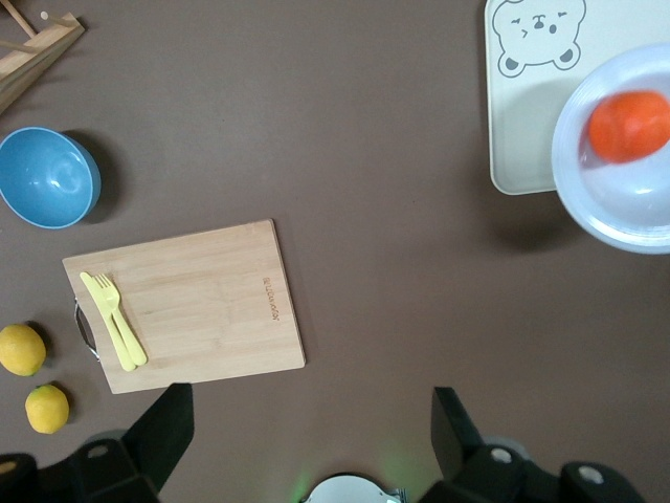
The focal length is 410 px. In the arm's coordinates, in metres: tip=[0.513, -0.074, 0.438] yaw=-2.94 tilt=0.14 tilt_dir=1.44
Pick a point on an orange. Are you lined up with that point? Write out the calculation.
Orange: at (629, 125)
Spot straight below the gripper: (344, 232)
Error right in the image ≈ 0.296 m
Error up in the image ≈ 0.130 m
Image right, in the arm's axes = (cos(yaw), sin(yaw)) = (cos(-2.94), sin(-2.94)) = (-0.980, -0.200)
Image up, in the arm's axes = (-sin(yaw), cos(yaw)) = (0.200, -0.980)
Move = error right · image right + error up · image up = 0.296 · (-0.980, -0.200) + 0.130 · (0.200, -0.980) = (-0.264, -0.187) m
New position = tip + move = (0.513, -0.074) + (-0.264, -0.187) = (0.249, -0.261) m
Length of the move = √((-0.264)² + (-0.187)²) = 0.324 m
Lined up (within 0.02 m)? 0.324 ≥ 0.02, so no
